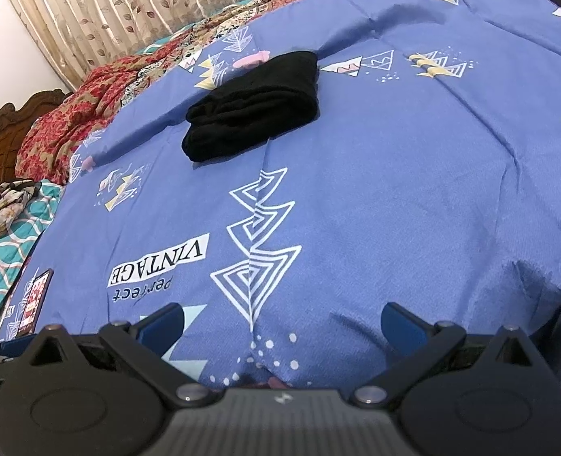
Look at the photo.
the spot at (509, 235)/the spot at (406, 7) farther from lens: spot at (406, 7)
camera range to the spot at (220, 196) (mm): 320
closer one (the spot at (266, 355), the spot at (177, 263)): spot at (266, 355)
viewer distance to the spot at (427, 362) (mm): 61
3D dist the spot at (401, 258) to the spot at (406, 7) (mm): 587
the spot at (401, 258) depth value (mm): 167
